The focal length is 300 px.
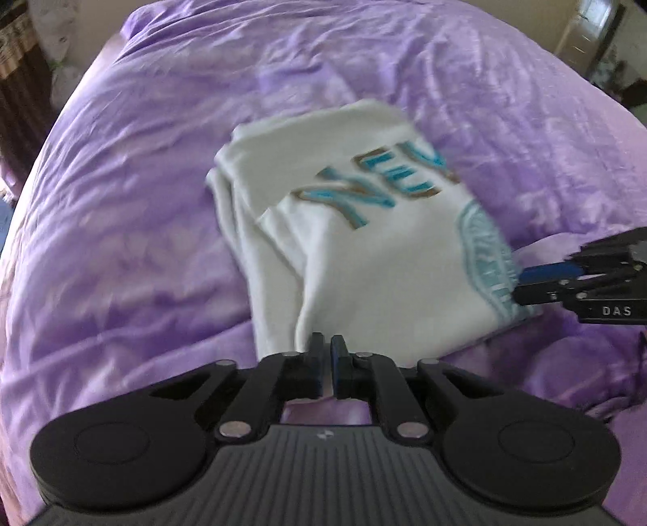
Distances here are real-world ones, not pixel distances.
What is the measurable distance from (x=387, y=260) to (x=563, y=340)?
0.201 metres

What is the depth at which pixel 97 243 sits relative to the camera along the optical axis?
20.2 centimetres

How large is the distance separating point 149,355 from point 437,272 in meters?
0.214

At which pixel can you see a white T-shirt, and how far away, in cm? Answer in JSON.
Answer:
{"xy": [375, 226], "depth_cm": 23.2}

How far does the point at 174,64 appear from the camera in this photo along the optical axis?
0.352 meters

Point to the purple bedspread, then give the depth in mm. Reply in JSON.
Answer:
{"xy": [121, 226], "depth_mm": 219}

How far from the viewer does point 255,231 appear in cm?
22.2

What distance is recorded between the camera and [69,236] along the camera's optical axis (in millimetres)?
197

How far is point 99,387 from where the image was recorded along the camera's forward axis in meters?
0.138

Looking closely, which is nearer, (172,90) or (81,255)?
(81,255)

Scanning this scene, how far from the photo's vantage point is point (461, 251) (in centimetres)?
23.4

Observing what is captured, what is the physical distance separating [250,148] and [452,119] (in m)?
0.315

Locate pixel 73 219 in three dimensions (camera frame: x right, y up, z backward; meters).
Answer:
(-0.239, 0.047, -0.207)

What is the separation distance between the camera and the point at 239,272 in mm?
220

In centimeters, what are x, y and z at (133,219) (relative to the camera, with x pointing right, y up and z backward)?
(-17.3, 4.5, -22.7)

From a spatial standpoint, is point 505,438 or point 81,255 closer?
point 505,438

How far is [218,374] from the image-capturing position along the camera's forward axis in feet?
0.279

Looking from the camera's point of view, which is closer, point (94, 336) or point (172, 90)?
point (94, 336)

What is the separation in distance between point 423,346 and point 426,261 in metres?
0.067
